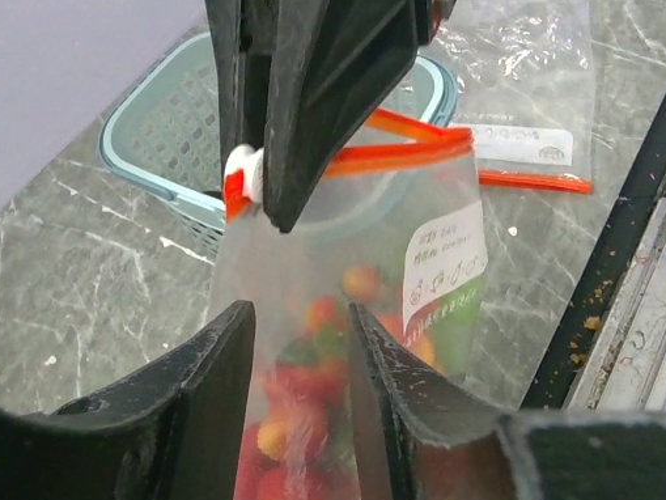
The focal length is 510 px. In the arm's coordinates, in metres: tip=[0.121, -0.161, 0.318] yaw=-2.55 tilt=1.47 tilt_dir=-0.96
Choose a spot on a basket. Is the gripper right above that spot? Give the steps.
Basket: at (160, 136)
Spot straight below the gripper: (405, 495)
Error right in the image ~ -0.201 m
Error up in the image ~ 0.302 m
Image right, in the arm's axes = (cos(yaw), sin(yaw)) = (cos(-2.55), sin(-2.55)) = (-0.830, -0.558)
Image up, in the arm's axes = (-sin(yaw), cos(yaw)) = (0.558, -0.830)
Move = error right * image right + error up * image up = -0.201 * (-0.830, -0.558) + 0.302 * (0.558, -0.830) = (0.335, -0.139) m
New position = tip + move = (0.121, -0.161) + (0.335, -0.139) = (0.456, -0.300) m
Length of the move = sqrt(0.335**2 + (-0.139)**2) = 0.363 m
Lined up (within 0.02 m)? 0.363 >= 0.02, so no
